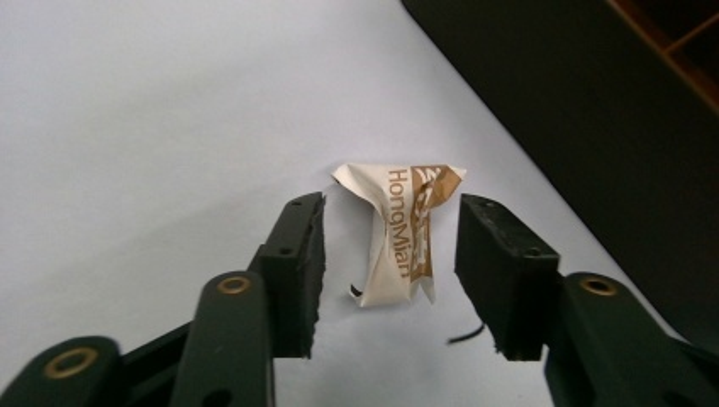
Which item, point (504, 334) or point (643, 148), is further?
point (643, 148)

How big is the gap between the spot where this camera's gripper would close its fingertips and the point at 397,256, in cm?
1.3

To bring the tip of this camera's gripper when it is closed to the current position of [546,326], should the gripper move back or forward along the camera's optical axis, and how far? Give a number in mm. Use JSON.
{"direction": "back", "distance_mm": 42}

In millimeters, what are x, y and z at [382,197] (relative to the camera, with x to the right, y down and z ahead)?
(7, -2, 120)

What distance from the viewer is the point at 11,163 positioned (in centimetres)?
12.0

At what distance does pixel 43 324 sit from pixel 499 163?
167mm

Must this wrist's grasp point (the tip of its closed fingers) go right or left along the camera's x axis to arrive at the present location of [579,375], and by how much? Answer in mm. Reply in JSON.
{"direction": "right", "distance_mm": 27}

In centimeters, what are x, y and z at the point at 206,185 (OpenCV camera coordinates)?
(-5.4, -0.6, 12.9)

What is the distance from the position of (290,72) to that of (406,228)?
81 mm

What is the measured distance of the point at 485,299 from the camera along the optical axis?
0.271 feet

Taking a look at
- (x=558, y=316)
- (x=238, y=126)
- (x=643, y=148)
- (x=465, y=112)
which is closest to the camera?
(x=558, y=316)

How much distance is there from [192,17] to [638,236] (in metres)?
0.192

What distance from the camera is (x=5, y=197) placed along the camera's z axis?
11.6cm

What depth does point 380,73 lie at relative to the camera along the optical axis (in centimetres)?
15.8

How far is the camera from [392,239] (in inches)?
4.71

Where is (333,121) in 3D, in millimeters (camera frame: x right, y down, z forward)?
(-11, -33, 147)

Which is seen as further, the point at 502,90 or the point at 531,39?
the point at 502,90

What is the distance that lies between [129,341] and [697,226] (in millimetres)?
178

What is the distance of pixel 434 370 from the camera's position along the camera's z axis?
4.86 inches

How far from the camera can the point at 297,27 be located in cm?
15.8

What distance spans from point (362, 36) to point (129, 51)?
9.3 cm

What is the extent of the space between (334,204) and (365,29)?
8.4cm

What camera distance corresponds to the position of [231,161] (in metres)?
0.134

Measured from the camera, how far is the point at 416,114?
15.5 cm

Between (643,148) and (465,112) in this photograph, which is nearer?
(643,148)

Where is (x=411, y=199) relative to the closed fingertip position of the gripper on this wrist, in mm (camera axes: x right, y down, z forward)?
(7, -9, 5)

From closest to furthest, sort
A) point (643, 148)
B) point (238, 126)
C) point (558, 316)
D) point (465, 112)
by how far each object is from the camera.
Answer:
1. point (558, 316)
2. point (643, 148)
3. point (238, 126)
4. point (465, 112)
